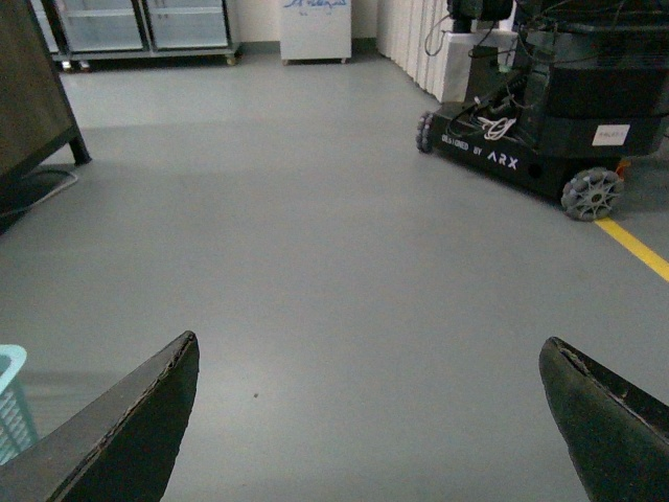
Prompt: I wonder if pixel column 547, row 113 is further away from the camera than pixel column 249, row 416.
A: Yes B: No
Response: A: Yes

Prompt: I wonder if pixel column 624, row 446 is further away from the camera than pixel column 574, row 135.
A: Yes B: No
Response: B: No

Prompt: I wonder if pixel column 620, row 224 is further away from the camera than pixel column 59, row 442.
A: Yes B: No
Response: A: Yes

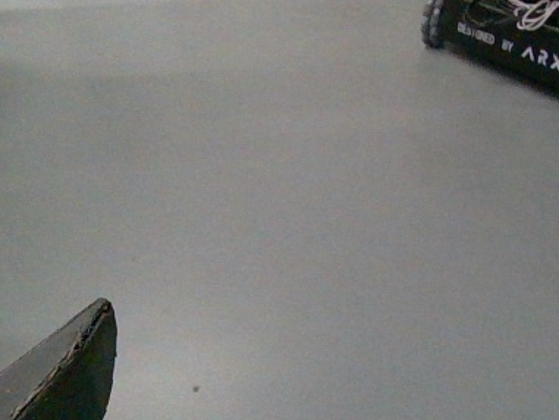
Prompt: I wonder if pixel column 84, row 363 is further away from the camera than pixel column 225, row 403.
A: Yes B: No
Response: B: No

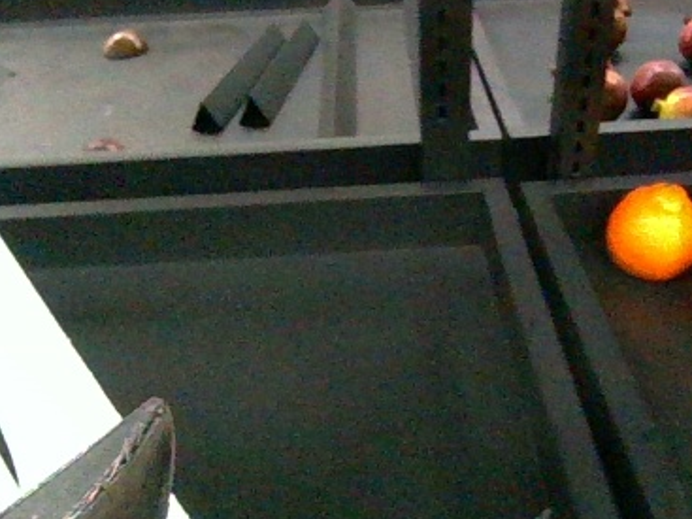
Prompt: I wonder if pixel column 453, row 302 is further away from the camera than the dark divider at column 589, row 367.
A: No B: Yes
Response: B: Yes

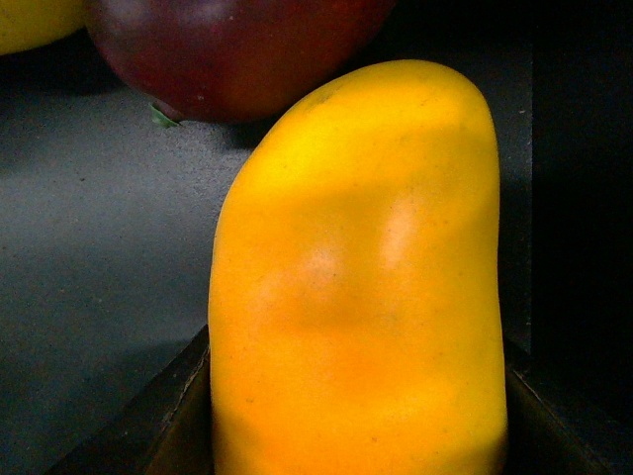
Prompt: I wonder if the dark red fruit at column 238, row 48 is further away from the camera than the dark bench at column 89, row 246.
A: No B: Yes
Response: A: No

